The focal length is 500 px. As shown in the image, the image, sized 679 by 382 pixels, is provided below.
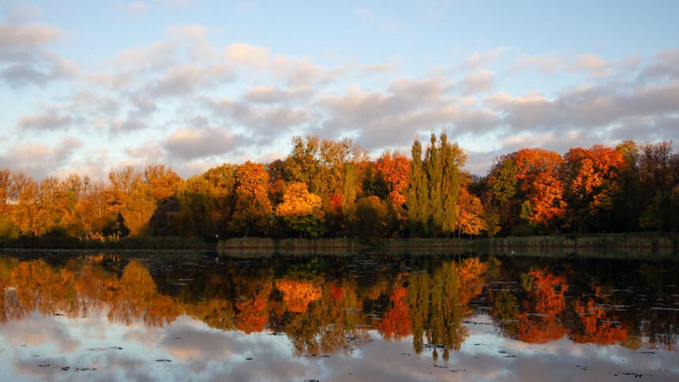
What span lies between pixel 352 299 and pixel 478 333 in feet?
16.5

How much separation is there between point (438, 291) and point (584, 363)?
825 centimetres

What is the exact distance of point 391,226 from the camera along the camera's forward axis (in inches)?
2115

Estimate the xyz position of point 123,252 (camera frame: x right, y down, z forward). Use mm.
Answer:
(-17970, 5158, 41875)

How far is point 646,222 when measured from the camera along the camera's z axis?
4772 cm

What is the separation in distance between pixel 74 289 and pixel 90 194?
65902 mm

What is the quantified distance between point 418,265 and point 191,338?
1957 centimetres

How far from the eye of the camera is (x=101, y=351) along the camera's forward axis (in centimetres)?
883

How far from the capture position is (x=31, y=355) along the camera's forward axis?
27.8 feet

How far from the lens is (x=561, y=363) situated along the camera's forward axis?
315 inches

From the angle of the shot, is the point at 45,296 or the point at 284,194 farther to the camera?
the point at 284,194

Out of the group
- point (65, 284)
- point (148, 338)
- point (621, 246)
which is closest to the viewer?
point (148, 338)

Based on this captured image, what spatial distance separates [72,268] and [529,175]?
4767 centimetres

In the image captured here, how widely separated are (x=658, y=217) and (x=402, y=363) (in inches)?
1897

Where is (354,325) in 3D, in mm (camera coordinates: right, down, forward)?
(314, 2890, 10805)

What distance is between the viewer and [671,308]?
1280 centimetres

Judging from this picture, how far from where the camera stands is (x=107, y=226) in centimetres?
5841

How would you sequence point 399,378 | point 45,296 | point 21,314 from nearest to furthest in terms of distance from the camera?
point 399,378
point 21,314
point 45,296

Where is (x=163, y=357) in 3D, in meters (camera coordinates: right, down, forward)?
(-2.94, 2.78, 8.38)

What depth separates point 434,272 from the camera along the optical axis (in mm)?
23078

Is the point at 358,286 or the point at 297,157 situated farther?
the point at 297,157

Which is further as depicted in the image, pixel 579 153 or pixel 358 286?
pixel 579 153

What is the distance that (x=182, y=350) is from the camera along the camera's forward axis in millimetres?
8836
